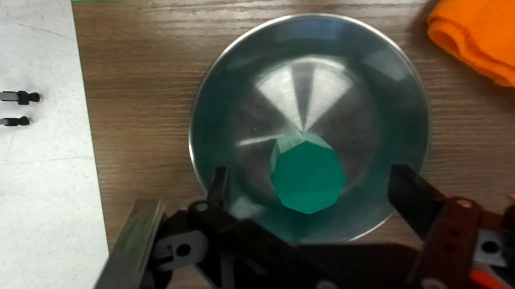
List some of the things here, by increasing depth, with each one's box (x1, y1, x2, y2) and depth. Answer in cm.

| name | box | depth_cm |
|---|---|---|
| green octagonal block | [270, 131, 345, 214] | 14.5 |
| orange cloth | [428, 0, 515, 87] | 15.8 |
| metal bowl | [189, 14, 431, 244] | 18.0 |

